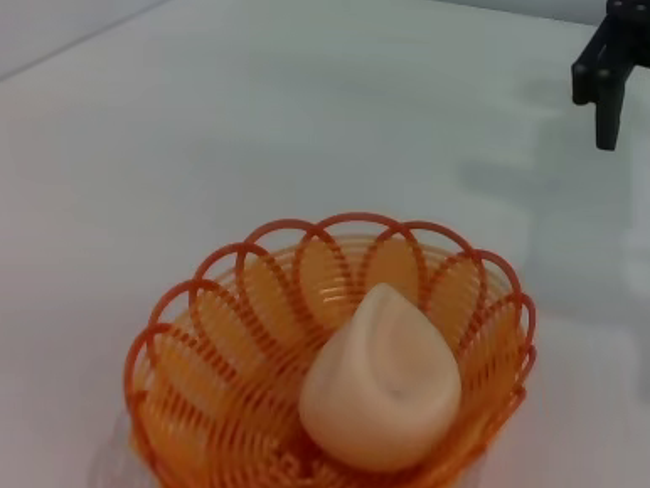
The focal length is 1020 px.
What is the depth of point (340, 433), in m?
0.345
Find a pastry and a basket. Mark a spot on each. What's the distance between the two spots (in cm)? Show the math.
Pastry: at (378, 384), depth: about 34.7 cm
Basket: at (228, 275), depth: about 41.8 cm
Gap across the image: about 6.8 cm
Depth gap = 41.8 - 34.7 = 7.1 cm
Distance = sqrt(gap across the image^2 + depth gap^2) = sqrt(6.8^2 + 7.1^2) = 9.8 cm
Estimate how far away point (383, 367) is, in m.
0.355
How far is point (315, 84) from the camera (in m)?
0.734
